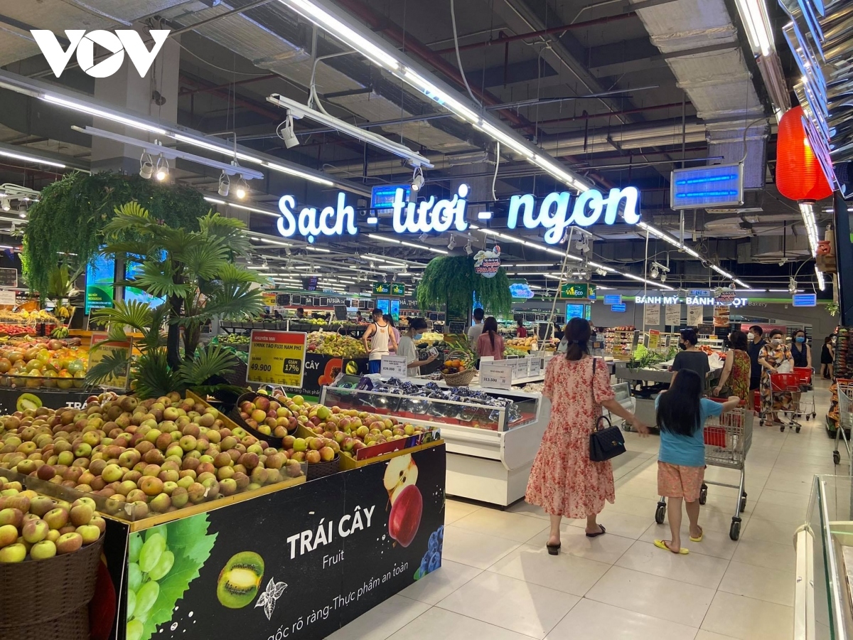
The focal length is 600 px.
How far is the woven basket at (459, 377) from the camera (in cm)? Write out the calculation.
Opposite edges: (443, 377), (476, 372)
Actual span ≈ 37.3 cm
Span in the image = sqrt((476 - 443)^2 + (377 - 372)^2) = 33 px
Distance = focal length * actual span / span in the image = 600 * 37.3 / 33 = 678.2 cm
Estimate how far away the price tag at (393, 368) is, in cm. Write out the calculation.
Opposite edges: (380, 368), (407, 368)
Actual span ≈ 31.1 cm
Span in the image = 407 - 380 = 27 px
Distance = focal length * actual span / span in the image = 600 * 31.1 / 27 = 691.1 cm
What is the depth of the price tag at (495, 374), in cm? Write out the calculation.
Opposite edges: (479, 375), (511, 375)
Actual span ≈ 33.1 cm
Span in the image = 511 - 479 = 32 px
Distance = focal length * actual span / span in the image = 600 * 33.1 / 32 = 620.6 cm
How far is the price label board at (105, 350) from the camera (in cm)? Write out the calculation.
Opposite edges: (106, 332), (106, 388)
Actual span ≈ 33.8 cm
Span in the image = 388 - 332 = 56 px
Distance = focal length * actual span / span in the image = 600 * 33.8 / 56 = 362.1 cm
